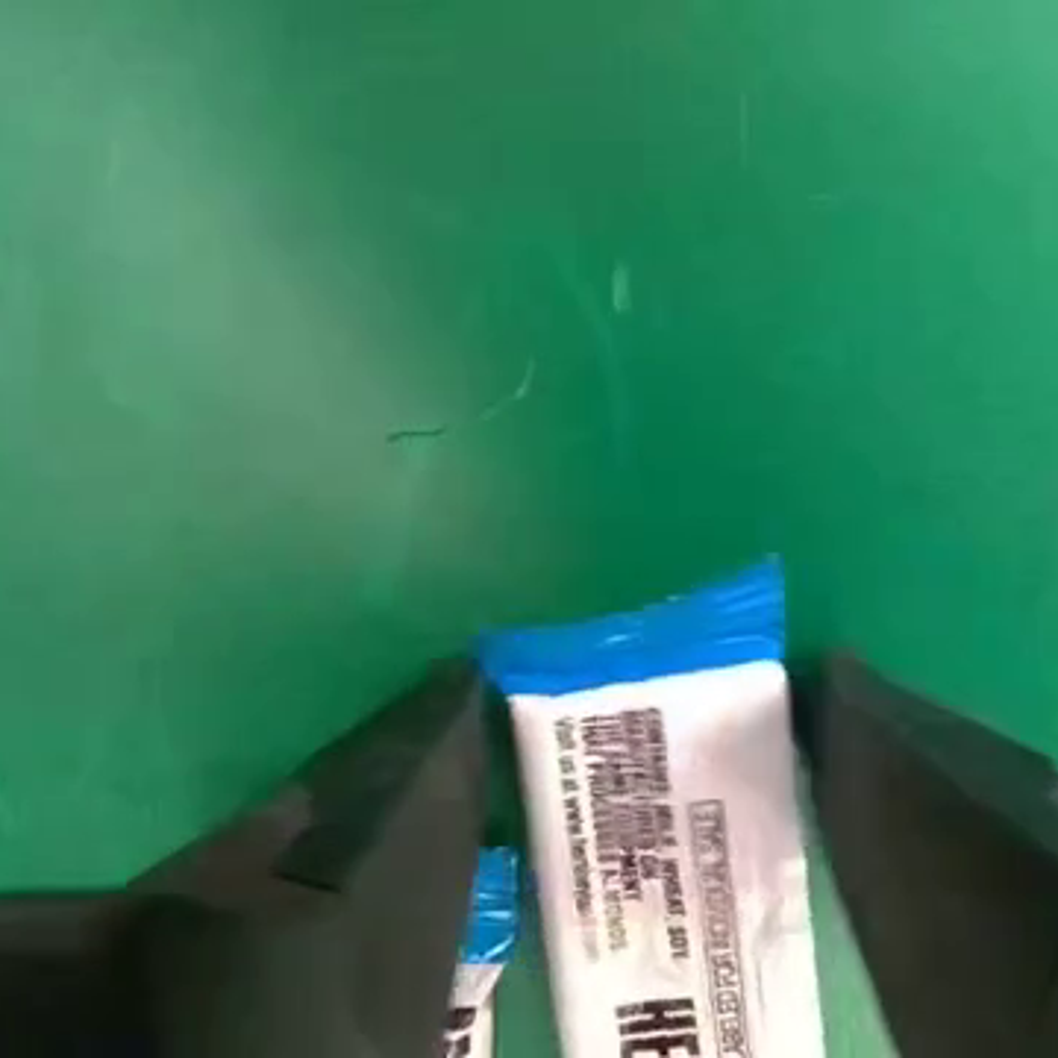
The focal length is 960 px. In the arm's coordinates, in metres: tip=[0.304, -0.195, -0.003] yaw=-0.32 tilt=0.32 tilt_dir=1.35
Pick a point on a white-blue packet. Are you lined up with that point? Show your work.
White-blue packet: pixel (665, 794)
Going straight down, the gripper lands at: (658, 691)
Offset right in the picture ≈ 0.001 m
Offset up in the picture ≈ -0.009 m
Picture right, in the arm's axes = (cos(yaw), sin(yaw)) = (cos(-0.32), sin(-0.32)) = (0.949, -0.315)
Picture up, in the arm's axes = (-sin(yaw), cos(yaw)) = (0.315, 0.949)
Move = offset right × picture right + offset up × picture up = 0.001 × (0.949, -0.315) + (-0.009) × (0.315, 0.949) = (-0.002, -0.009) m
Goal = tip + move = (0.304, -0.195) + (-0.002, -0.009) = (0.302, -0.204) m
Length of the move = √((-0.002)² + (-0.009)²) = 0.009 m
Lined up (within 0.02 m)? 0.009 < 0.02, so yes
